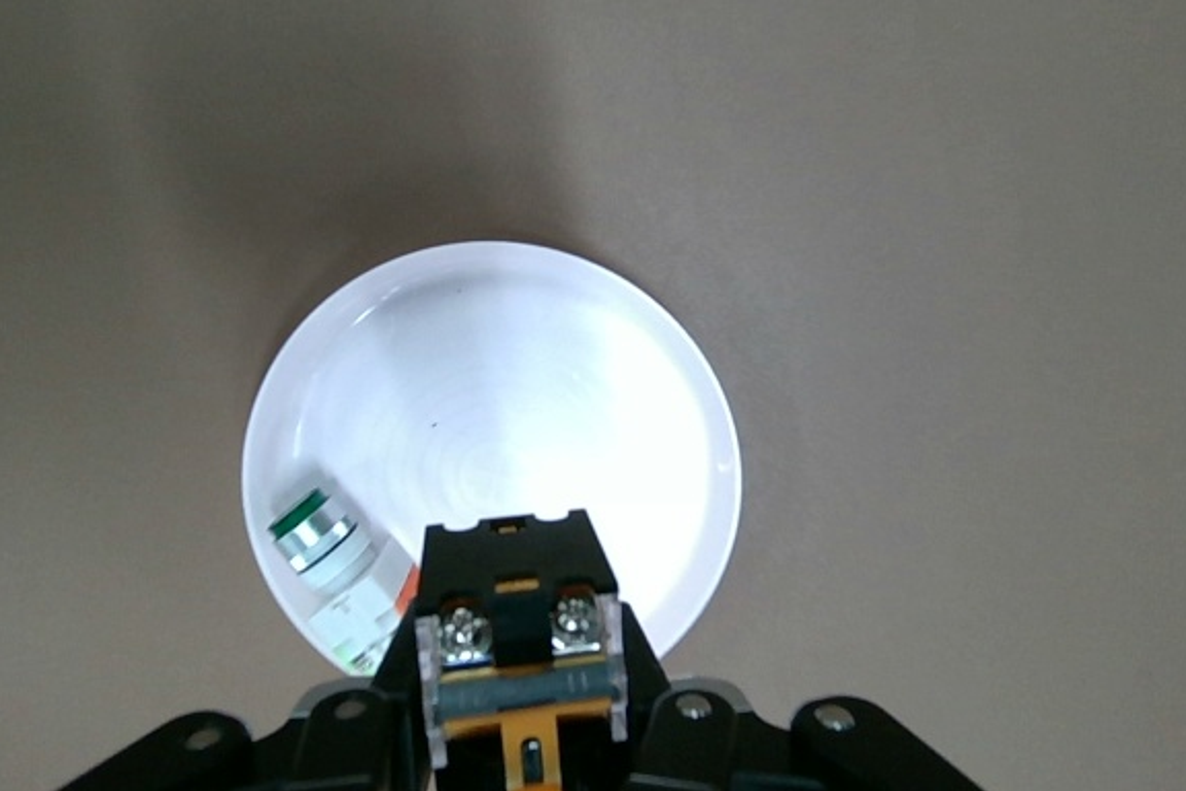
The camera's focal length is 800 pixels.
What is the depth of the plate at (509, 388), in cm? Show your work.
True span ≈ 18.2 cm
Edges: (242, 470), (735, 436)
Apparent span = √((735 − 242)² + (470 − 436)²) = 494 px
Depth = focal length × true span ÷ apparent span = 800 × 18.2 ÷ 494 = 29.5 cm
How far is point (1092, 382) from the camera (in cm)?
31.3
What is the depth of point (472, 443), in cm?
30.7
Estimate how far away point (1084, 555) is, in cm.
32.5
